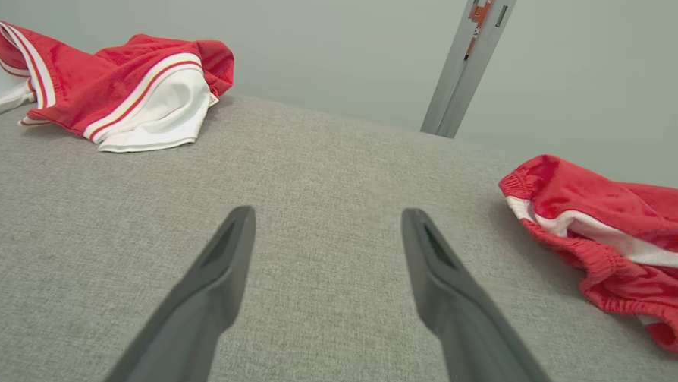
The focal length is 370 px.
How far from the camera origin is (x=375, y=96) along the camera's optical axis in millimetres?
742

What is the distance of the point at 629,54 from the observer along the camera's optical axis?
682 millimetres

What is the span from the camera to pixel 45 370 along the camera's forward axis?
0.15 m

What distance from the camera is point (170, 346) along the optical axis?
0.208ft

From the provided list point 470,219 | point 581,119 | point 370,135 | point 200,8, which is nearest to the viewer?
point 470,219

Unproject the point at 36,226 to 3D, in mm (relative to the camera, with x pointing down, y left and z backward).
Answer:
(22, 186, -213)

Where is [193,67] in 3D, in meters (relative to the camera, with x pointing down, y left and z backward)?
(-0.110, 0.129, -0.322)

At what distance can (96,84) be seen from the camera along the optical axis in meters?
0.30

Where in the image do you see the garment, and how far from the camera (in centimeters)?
(666, 264), 24.2 centimeters

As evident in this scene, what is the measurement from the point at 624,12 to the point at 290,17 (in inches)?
22.61

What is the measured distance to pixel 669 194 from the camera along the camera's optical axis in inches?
12.36

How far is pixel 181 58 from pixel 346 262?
230 millimetres

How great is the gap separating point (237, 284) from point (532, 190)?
10.68 inches

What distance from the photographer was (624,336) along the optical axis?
0.24 metres

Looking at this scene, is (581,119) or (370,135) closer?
(370,135)

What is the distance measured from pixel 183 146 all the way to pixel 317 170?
0.384 ft

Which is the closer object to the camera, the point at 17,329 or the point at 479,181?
the point at 17,329

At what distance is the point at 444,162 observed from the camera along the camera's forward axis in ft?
1.27
